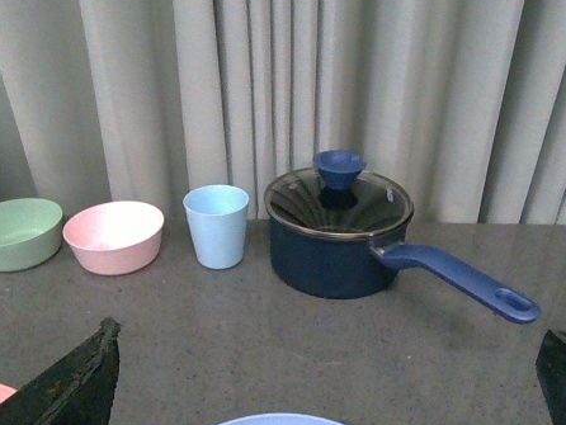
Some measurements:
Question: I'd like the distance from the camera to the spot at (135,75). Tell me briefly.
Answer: 0.607 metres, roughly.

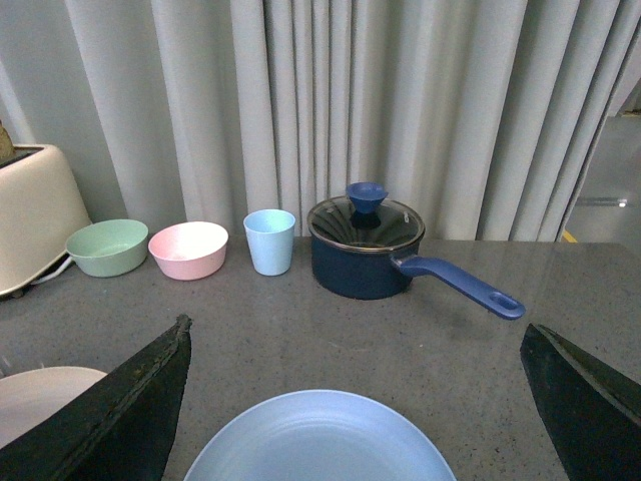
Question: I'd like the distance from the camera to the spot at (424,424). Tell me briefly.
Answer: 0.394 metres, roughly.

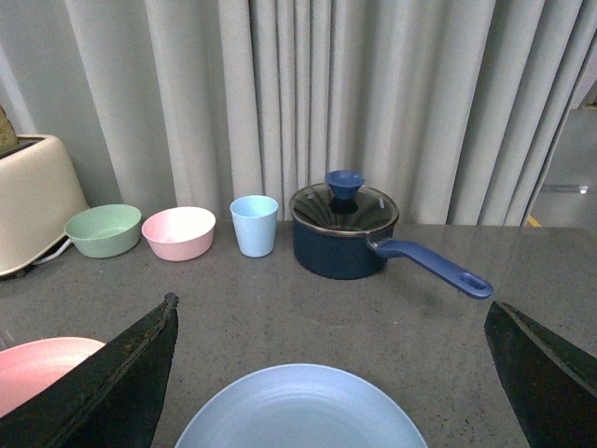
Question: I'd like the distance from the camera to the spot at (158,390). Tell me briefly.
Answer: 0.088 metres, roughly.

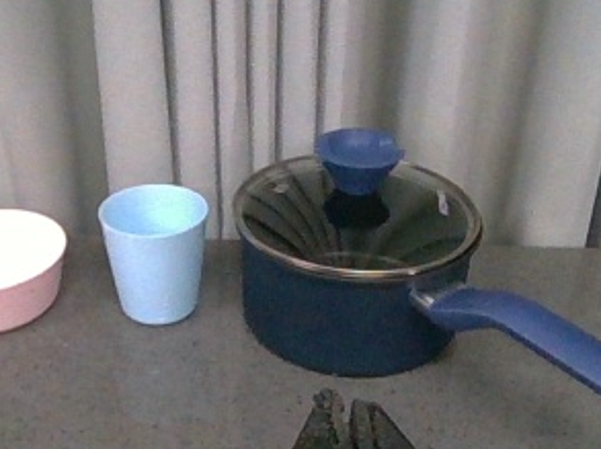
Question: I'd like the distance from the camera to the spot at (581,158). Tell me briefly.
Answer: 0.684 metres, roughly.

